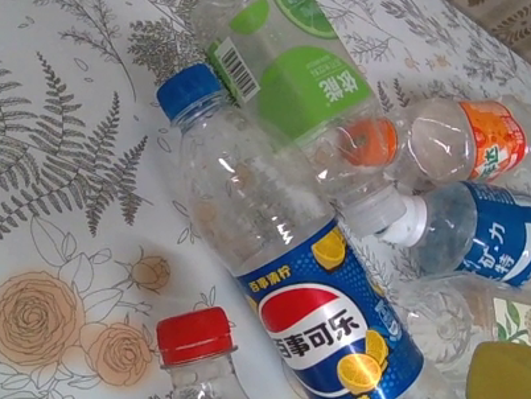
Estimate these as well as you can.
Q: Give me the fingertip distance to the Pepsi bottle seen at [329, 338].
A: 5.5 in
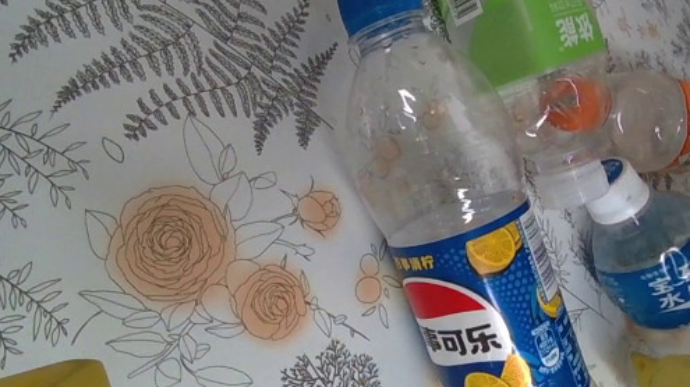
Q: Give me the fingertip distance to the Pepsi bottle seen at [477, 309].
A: 4.0 in
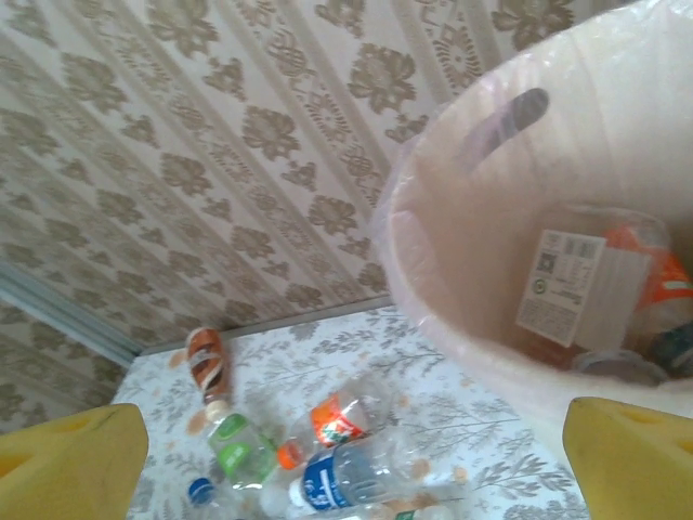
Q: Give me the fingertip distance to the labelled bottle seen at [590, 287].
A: 10.8 in
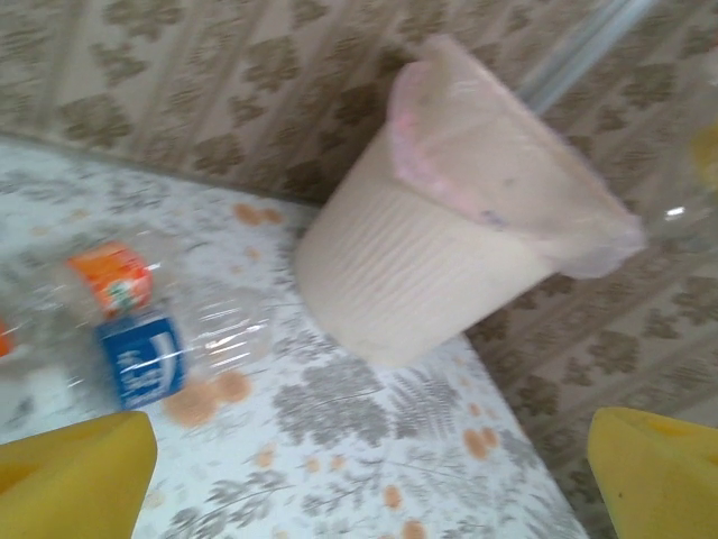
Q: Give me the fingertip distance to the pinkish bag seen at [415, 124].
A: 12.7 in
